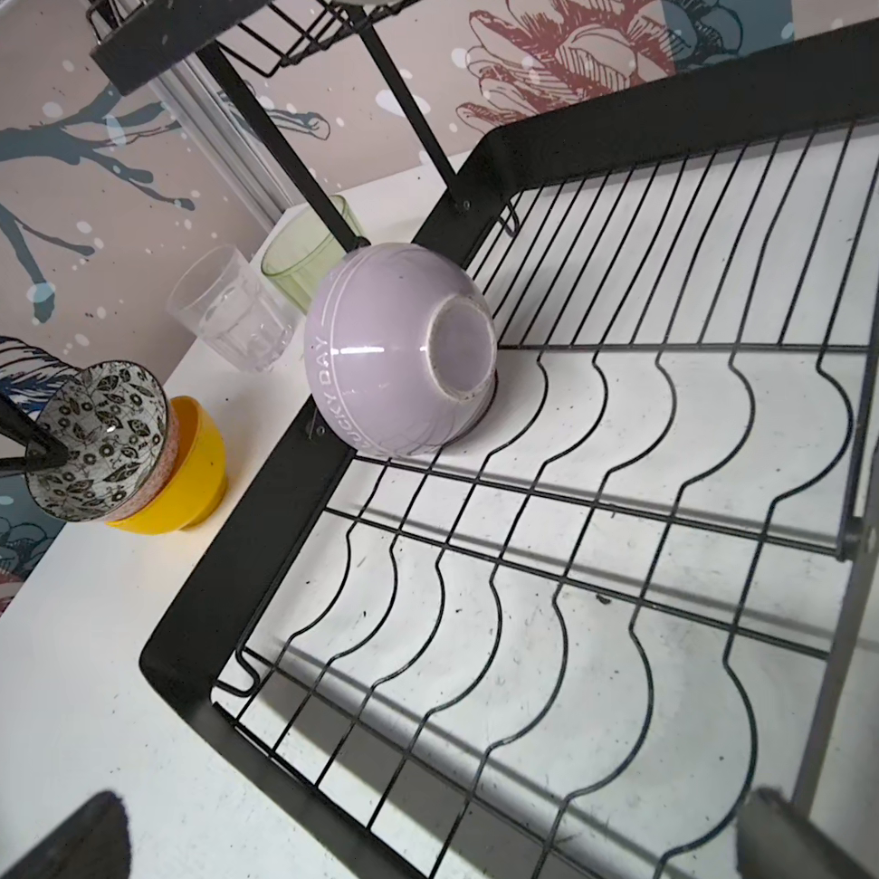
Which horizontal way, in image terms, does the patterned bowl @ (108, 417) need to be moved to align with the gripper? right
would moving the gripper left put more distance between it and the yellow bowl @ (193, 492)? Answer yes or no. no
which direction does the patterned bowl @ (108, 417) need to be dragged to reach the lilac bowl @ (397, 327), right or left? right
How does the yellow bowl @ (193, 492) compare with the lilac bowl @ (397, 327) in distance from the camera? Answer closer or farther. farther
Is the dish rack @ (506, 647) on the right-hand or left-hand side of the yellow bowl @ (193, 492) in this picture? right
